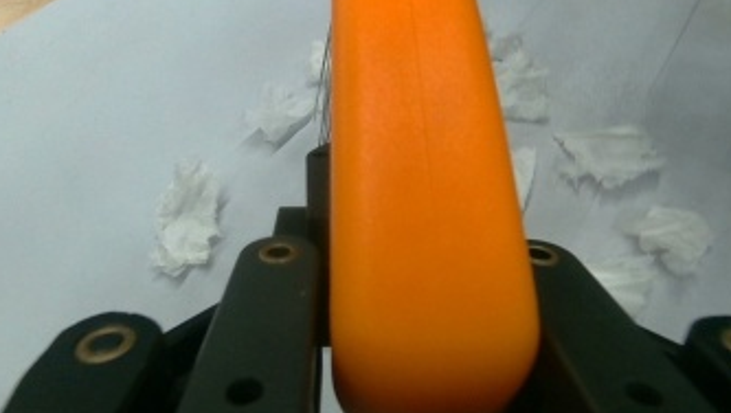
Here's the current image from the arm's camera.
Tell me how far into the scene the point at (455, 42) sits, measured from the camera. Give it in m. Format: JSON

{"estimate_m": 0.086}

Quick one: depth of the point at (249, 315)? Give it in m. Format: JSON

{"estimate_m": 0.067}

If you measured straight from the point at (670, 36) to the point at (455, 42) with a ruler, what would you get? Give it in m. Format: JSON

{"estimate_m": 0.315}

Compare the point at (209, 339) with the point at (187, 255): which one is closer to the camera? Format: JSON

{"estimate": "point at (209, 339)"}

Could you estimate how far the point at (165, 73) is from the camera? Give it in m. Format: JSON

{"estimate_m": 0.301}

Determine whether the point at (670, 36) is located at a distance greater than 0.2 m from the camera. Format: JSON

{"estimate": true}

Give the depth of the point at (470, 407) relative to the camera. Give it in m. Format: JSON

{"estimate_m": 0.064}

